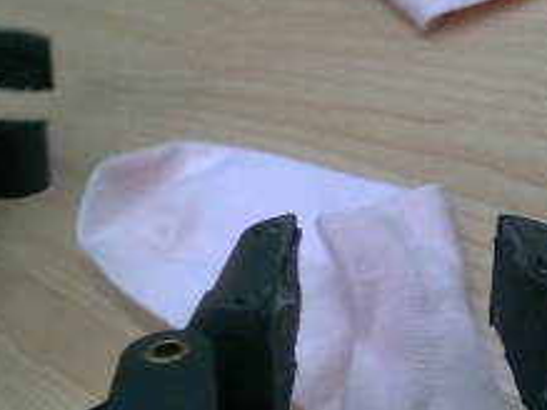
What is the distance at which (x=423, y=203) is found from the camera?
16.4 cm

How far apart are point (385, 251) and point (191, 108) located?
0.464 feet

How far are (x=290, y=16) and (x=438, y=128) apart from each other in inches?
4.83

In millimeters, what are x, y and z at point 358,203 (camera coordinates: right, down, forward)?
(29, 0, 180)

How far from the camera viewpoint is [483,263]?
0.149 m

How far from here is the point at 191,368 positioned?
6.5 cm

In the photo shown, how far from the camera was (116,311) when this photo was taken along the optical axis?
0.193 m

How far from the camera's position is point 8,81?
24.3cm

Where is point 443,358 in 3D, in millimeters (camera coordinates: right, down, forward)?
(39, 35, 119)

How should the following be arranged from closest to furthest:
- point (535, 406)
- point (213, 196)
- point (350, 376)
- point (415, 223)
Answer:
point (535, 406), point (350, 376), point (415, 223), point (213, 196)

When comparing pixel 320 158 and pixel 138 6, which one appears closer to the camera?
pixel 320 158

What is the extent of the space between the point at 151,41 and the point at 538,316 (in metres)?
0.285

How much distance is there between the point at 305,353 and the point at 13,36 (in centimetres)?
17.9

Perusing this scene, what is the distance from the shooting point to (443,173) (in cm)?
17.7

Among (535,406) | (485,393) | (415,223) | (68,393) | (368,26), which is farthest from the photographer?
(368,26)

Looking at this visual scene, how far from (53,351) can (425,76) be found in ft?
0.553

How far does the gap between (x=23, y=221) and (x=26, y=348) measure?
0.227 feet

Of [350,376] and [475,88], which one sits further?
[475,88]

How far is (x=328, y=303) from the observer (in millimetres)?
151

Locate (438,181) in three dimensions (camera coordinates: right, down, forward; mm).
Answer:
(55, -8, 176)

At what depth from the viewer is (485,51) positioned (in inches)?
8.22

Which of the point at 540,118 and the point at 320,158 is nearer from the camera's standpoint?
the point at 540,118

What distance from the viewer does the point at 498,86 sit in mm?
194
